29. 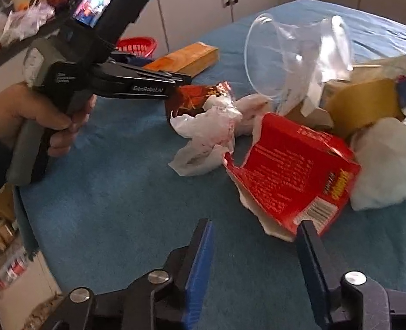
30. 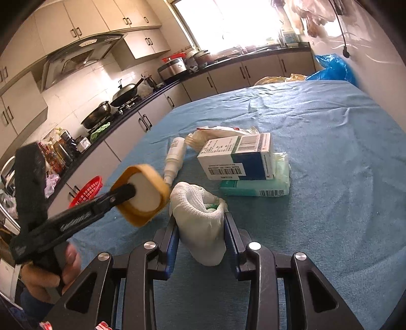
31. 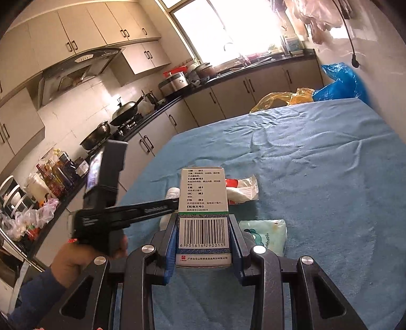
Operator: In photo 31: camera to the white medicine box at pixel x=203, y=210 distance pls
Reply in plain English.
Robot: I'd estimate 0.106 m.
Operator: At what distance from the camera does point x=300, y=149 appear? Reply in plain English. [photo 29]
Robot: Approximately 0.170 m.
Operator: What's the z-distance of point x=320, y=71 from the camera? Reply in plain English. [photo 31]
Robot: Approximately 0.919 m.
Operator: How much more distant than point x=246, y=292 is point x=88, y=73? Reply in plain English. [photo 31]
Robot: Around 1.012 m, I think.
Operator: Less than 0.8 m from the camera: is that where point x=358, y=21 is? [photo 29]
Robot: yes
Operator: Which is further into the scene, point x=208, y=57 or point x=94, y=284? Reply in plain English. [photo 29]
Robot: Point x=208, y=57 sits farther back.
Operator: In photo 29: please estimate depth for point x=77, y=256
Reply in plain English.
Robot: I'd estimate 0.185 m.
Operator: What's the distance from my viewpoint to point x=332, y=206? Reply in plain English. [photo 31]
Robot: Maybe 0.148 m.
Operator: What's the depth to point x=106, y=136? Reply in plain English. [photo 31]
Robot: Estimated at 1.150 m.
